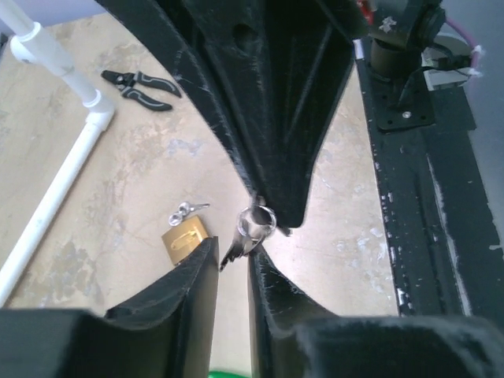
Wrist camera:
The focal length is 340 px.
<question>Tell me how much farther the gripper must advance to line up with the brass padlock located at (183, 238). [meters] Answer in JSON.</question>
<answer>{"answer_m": 0.165}</answer>
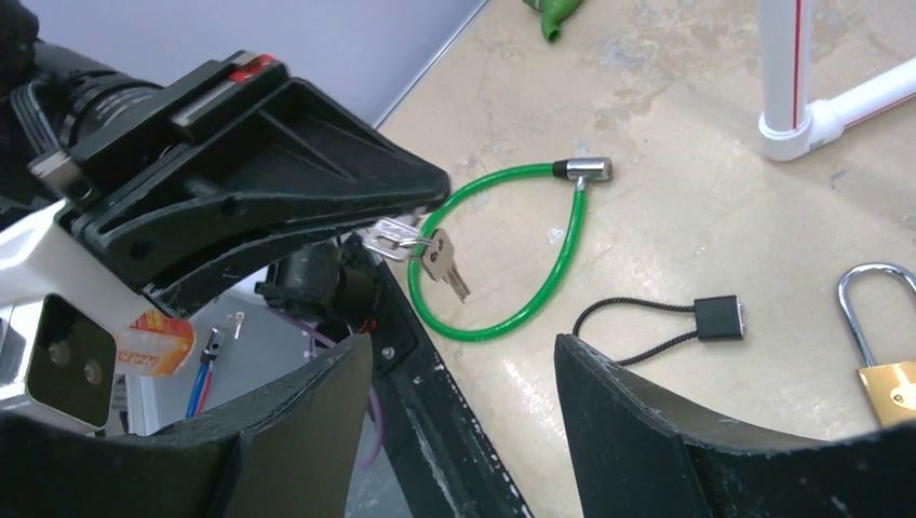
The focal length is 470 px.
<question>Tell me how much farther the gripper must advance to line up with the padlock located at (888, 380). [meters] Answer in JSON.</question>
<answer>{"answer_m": 0.067}</answer>
